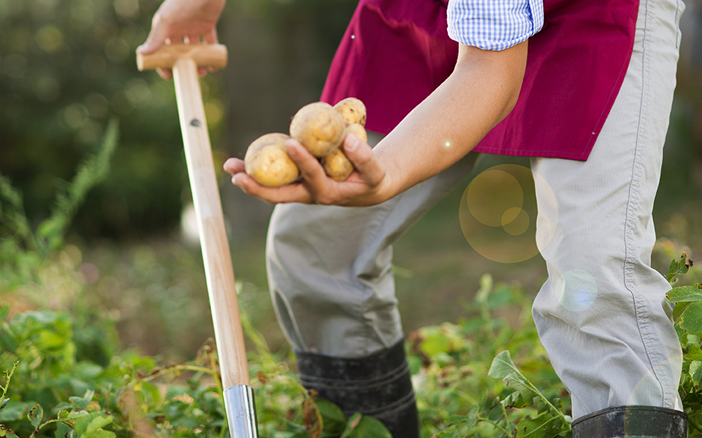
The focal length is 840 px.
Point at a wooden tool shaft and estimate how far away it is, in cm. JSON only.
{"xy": [212, 224], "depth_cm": 120.2}
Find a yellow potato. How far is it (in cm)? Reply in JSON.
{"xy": [318, 128], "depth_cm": 82.8}
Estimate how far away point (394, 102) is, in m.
1.242
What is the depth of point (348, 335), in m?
1.374
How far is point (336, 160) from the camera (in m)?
0.846
